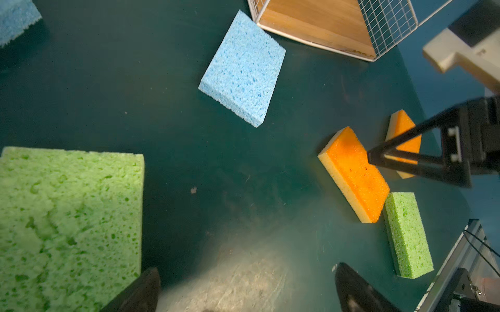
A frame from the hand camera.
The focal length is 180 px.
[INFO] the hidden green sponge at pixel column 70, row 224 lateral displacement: left: 0.101 m
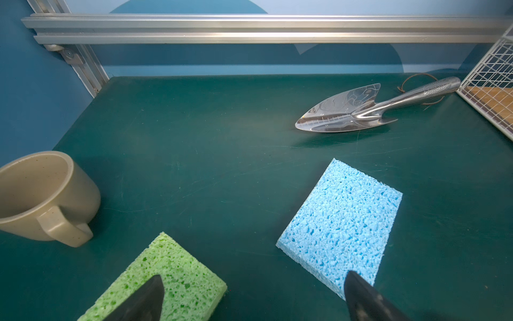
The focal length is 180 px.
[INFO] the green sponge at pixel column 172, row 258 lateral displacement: left: 0.062 m
